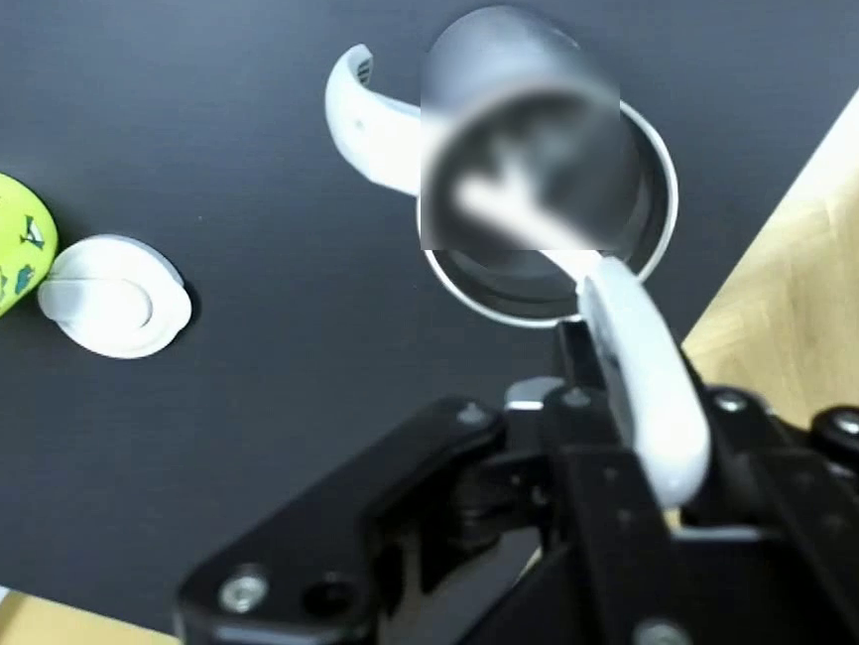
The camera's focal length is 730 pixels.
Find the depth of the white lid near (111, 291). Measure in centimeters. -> I'd estimate 47.2 cm.
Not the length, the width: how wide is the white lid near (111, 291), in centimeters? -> Around 8.7 cm, I'd say.
